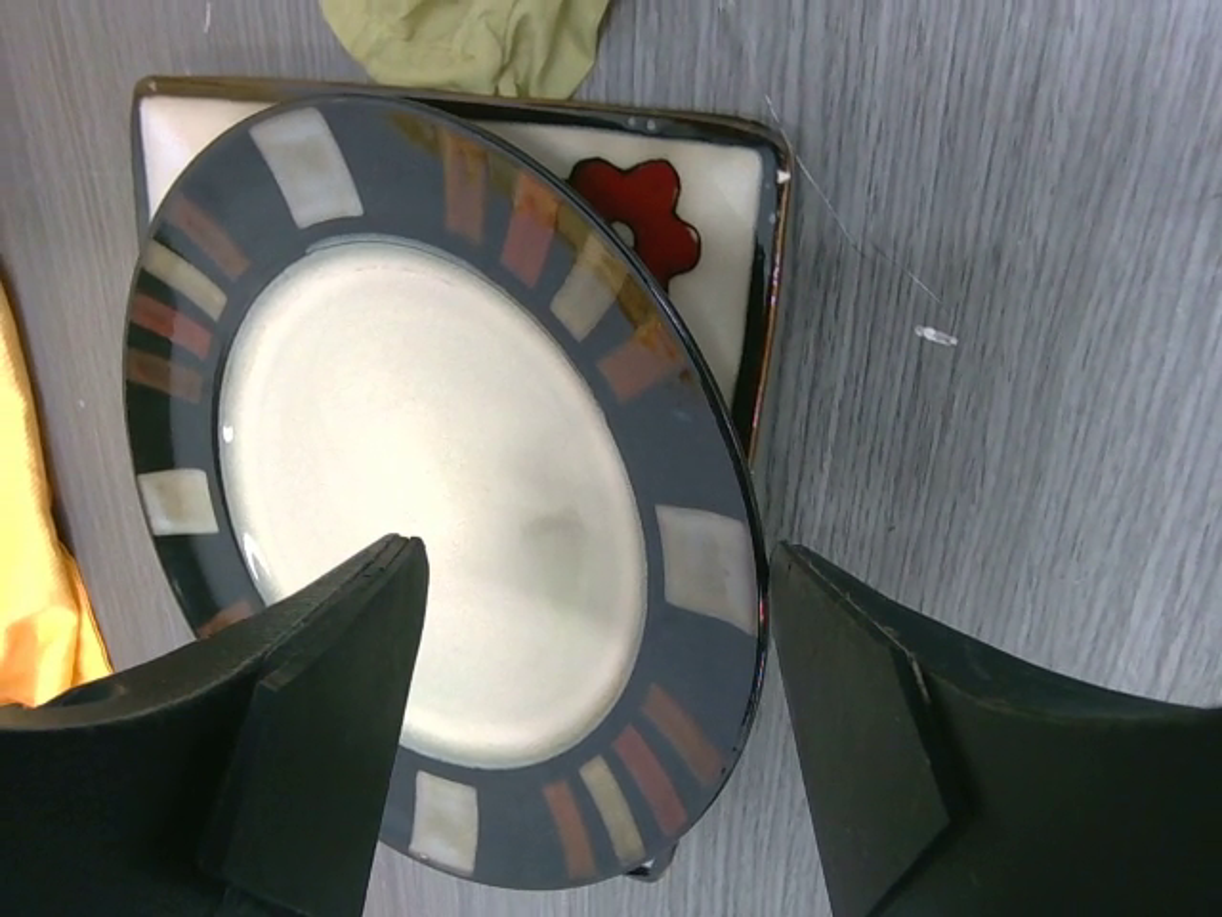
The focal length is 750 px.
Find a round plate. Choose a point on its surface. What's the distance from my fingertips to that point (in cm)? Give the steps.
Where the fingertips would meet: at (595, 554), depth ≈ 14.9 cm
Round plate: at (367, 285), depth ≈ 19.7 cm
Ahead = object depth - fingertip depth = 19.7 - 14.9 = 4.8 cm
Right of the fingertips ≈ -6.1 cm
Down from the fingertips ≈ -6.5 cm
Straight-line distance = sqrt(ahead^2 + right^2 + down^2) = sqrt(4.8^2 + (-6.1)^2 + (-6.5)^2) = 10.1 cm
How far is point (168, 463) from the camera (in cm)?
25.1
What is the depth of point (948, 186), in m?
0.151
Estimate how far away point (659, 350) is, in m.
0.152
